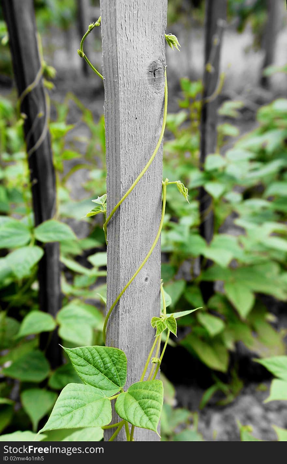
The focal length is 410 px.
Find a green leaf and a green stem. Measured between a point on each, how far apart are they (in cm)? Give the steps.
Green leaf: pixel (80, 408), depth ≈ 36.5 cm
Green stem: pixel (149, 161), depth ≈ 39.7 cm
Gap in the image plane ≈ 23.3 cm
Depth gap = 39.7 - 36.5 = 3.2 cm
Distance = √(gap in the image plane² + depth gap²) = √(23.3² + 3.2²) = 23.5 cm
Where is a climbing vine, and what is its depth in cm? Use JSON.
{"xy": [108, 358], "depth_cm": 40.2}
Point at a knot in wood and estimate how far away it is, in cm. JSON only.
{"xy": [156, 75], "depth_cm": 38.8}
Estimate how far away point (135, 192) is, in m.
0.399
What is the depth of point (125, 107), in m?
0.374
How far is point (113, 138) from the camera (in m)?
0.381
